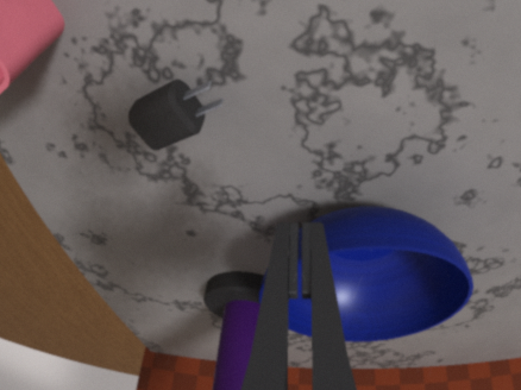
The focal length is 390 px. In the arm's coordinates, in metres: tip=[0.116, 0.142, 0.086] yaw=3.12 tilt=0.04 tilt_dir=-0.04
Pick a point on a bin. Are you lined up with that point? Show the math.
Bin: at (5, 30)
Where the gripper would land: (312, 43)
Error right in the image ≈ -0.148 m
Error up in the image ≈ 0.042 m
Image right, in the arm's axes = (cos(yaw), sin(yaw)) = (cos(3.12), sin(3.12)) = (-1.000, 0.022)
Image up, in the arm's axes = (-sin(yaw), cos(yaw)) = (-0.022, -1.000)
Move = error right × image right + error up × image up = -0.148 × (-1.000, 0.022) + 0.042 × (-0.022, -1.000) = (0.147, -0.045) m
New position = tip + move = (0.116, 0.142) + (0.147, -0.045) = (0.263, 0.097) m
Distance to move = √(0.147² + (-0.045)²) = 0.154 m
Lined up (within 0.02 m)? 0.154 ≥ 0.02, so no
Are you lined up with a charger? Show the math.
Charger: at (170, 114)
Where the gripper would land: (312, 43)
Error right in the image ≈ -0.075 m
Error up in the image ≈ -0.028 m
Image right, in the arm's axes = (cos(yaw), sin(yaw)) = (cos(3.12), sin(3.12)) = (-1.000, 0.022)
Image up, in the arm's axes = (-sin(yaw), cos(yaw)) = (-0.022, -1.000)
Move = error right × image right + error up × image up = -0.075 × (-1.000, 0.022) + (-0.028) × (-0.022, -1.000) = (0.076, 0.026) m
New position = tip + move = (0.116, 0.142) + (0.076, 0.026) = (0.192, 0.168) m
Distance to move = √(0.076² + 0.026²) = 0.080 m
Lined up (within 0.02 m)? 0.080 ≥ 0.02, so no
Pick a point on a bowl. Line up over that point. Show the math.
Bowl: at (385, 277)
Where the gripper would land: (312, 43)
Error right in the image ≈ 0.067 m
Error up in the image ≈ -0.212 m
Image right, in the arm's axes = (cos(yaw), sin(yaw)) = (cos(3.12), sin(3.12)) = (-1.000, 0.022)
Image up, in the arm's axes = (-sin(yaw), cos(yaw)) = (-0.022, -1.000)
Move = error right × image right + error up × image up = 0.067 × (-1.000, 0.022) + (-0.212) × (-0.022, -1.000) = (-0.062, 0.213) m
New position = tip + move = (0.116, 0.142) + (-0.062, 0.213) = (0.054, 0.355) m
Distance to move = √((-0.062)² + 0.213²) = 0.222 m
Lined up before moving (within 0.02 m)? 0.222 ≥ 0.02, so no
